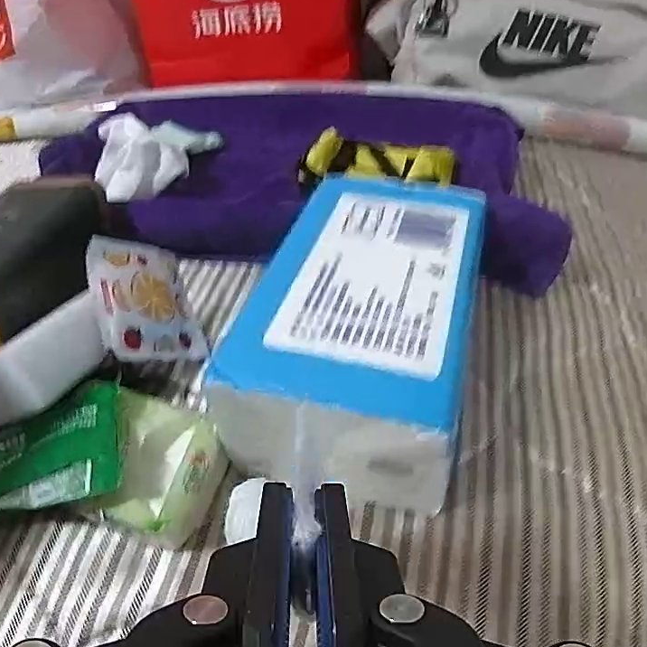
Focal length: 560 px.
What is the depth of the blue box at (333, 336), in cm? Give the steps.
Real size ≈ 8.7 cm
Endpoints: (234, 323), (466, 354)
Size in pixels = √((466 − 234)² + (354 − 323)²) = 234 px
Depth = focal length × real size ÷ size in pixels = 560 × 8.7 ÷ 234 = 20.8 cm
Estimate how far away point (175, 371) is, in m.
0.277
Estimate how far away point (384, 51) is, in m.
0.510
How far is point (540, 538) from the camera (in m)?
0.198
